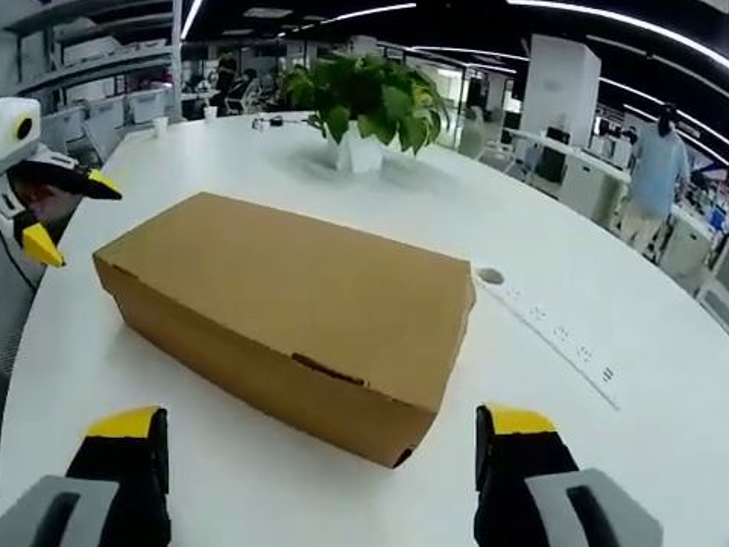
How far back from the lens is point (97, 324), in centimetres? Just the number.
Answer:
25.1
Can you tell how far point (166, 93) is from the camera, in centimetres? Just the number.
Answer:
170.0
In three-dimensional space, how far apart are point (204, 75) and point (571, 192), in centimetres? Just the number.
Answer:
644.2
I'd like the distance from the camera to point (441, 298). Use centimetres. Just the number.
Answer:
21.5
I want to know how far point (97, 324) is from point (312, 327). Use centimetres. Just the number.
Answer:
26.3
What is the direct line distance between point (166, 93) and point (366, 91), in centimetres? Just the number.
Answer:
201.8
i need the depth for point (366, 91)
Use centimetres. Just the number.
Answer:
57.9
